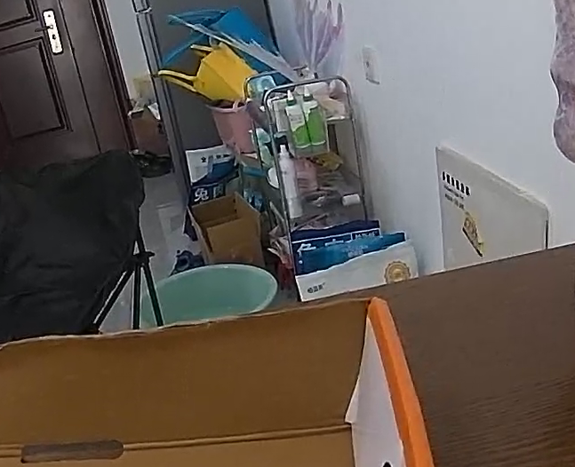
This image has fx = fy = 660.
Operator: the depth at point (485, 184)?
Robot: Point (485, 184) lies at roughly 3.8ft from the camera.
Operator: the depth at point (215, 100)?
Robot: Point (215, 100) lies at roughly 8.5ft from the camera.
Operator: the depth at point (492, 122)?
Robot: Point (492, 122) lies at roughly 3.7ft from the camera.
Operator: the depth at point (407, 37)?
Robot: Point (407, 37) lies at roughly 4.6ft from the camera.
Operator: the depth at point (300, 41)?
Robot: Point (300, 41) lies at roughly 7.7ft from the camera.
